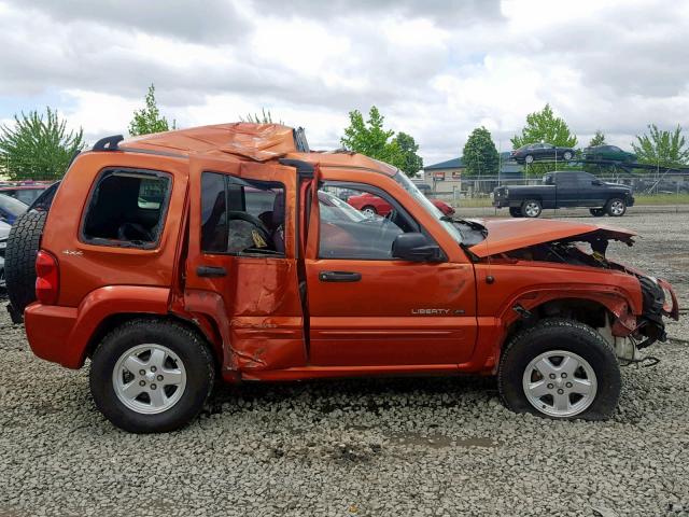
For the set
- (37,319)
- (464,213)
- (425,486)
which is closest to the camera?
(425,486)

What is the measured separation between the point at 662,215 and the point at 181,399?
24254mm

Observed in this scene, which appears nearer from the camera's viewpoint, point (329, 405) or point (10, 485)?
point (10, 485)

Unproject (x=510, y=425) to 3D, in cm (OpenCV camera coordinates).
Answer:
(112, 113, 391)

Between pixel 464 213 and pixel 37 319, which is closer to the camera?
pixel 37 319

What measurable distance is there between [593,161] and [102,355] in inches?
1498

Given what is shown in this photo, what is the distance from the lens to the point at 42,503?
3100 millimetres

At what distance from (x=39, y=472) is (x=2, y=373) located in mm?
2051

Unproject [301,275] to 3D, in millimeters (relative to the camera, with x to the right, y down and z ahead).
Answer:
(-285, 112, 3875)

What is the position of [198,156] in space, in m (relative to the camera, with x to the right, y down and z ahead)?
(-0.97, -0.68, 3.85)

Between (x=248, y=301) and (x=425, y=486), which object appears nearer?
(x=425, y=486)

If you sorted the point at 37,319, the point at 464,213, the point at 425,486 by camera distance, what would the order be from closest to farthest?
the point at 425,486 < the point at 37,319 < the point at 464,213

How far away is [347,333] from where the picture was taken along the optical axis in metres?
3.89

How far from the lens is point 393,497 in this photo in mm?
3111

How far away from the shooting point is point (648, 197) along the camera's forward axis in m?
30.5

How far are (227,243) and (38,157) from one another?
38.6 meters

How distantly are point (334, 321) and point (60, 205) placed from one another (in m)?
1.97

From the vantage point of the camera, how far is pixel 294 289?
3.86 m

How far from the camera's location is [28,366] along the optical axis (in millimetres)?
5211

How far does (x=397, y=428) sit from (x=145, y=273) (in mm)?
1978

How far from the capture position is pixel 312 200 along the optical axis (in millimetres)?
3920

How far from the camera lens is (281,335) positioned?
12.7ft

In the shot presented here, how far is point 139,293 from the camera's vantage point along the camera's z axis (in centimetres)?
376
